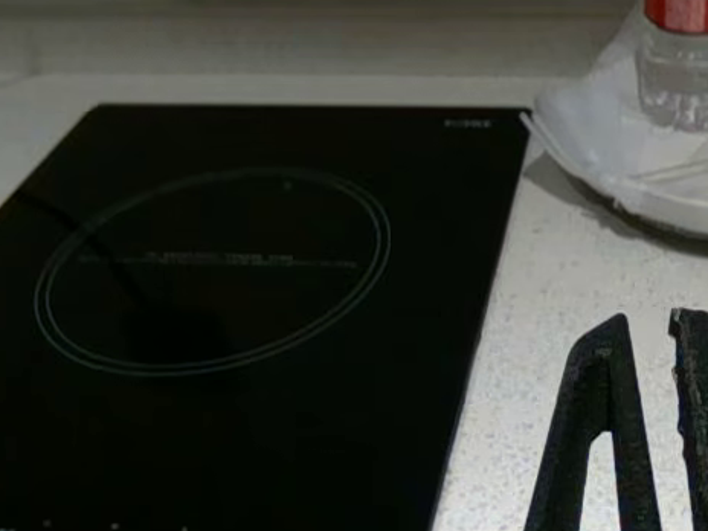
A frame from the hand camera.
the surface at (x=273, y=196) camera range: 61.8 cm
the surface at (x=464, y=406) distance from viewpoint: 44.9 cm
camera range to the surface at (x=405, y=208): 58.5 cm
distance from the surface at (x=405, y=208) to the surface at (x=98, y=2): 32.3 cm
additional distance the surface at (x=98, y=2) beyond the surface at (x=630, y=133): 23.6 cm
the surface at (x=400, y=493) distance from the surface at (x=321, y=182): 25.8 cm
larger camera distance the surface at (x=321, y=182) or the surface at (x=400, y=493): the surface at (x=321, y=182)
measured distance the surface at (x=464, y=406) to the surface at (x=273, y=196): 22.0 cm
